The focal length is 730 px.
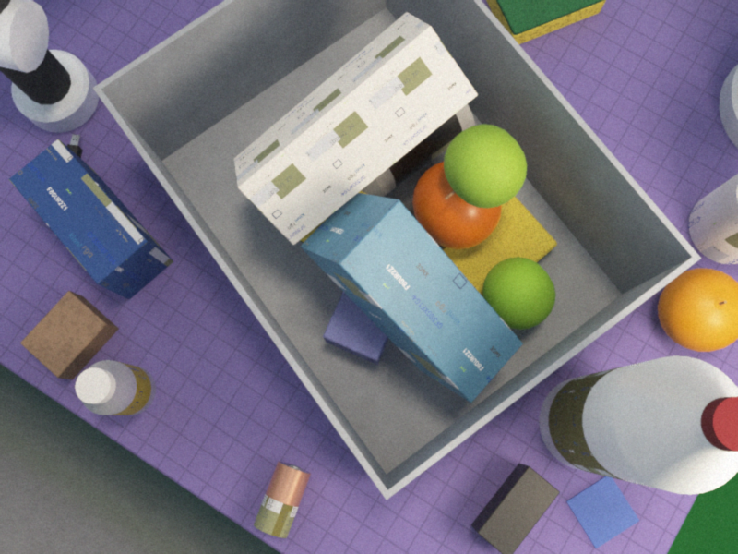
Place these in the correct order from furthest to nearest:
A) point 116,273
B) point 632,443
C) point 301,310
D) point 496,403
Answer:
point 301,310
point 116,273
point 496,403
point 632,443

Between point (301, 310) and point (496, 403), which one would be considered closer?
point (496, 403)

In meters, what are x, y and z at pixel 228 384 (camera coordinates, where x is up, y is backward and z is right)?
(-0.105, -0.716, -0.138)

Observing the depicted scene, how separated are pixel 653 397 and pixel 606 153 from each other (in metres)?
0.211

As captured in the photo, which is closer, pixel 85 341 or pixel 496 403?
pixel 496 403

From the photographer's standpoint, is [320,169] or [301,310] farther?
[301,310]

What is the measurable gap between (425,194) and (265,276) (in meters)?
0.188

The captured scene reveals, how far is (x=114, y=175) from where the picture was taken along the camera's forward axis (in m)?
0.760

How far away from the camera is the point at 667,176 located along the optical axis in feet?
2.458

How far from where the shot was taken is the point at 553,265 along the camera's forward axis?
730 millimetres

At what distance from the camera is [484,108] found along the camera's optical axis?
28.68 inches

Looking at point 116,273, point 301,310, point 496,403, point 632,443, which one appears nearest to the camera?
point 632,443

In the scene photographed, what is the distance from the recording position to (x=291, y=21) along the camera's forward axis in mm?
693

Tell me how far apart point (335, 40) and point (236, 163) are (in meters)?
0.234

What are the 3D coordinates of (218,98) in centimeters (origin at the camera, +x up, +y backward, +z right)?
(17.7, -72.5, -14.9)

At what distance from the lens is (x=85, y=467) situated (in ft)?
2.615

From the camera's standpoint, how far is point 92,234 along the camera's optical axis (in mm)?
659

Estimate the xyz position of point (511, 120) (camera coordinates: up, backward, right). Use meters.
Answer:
(0.148, -0.691, 0.135)

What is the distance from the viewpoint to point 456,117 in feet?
2.287

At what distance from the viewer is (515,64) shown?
612mm

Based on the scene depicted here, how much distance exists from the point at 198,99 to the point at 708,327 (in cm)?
51.7

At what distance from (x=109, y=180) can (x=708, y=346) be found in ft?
1.993

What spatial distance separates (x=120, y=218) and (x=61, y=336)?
0.131 metres
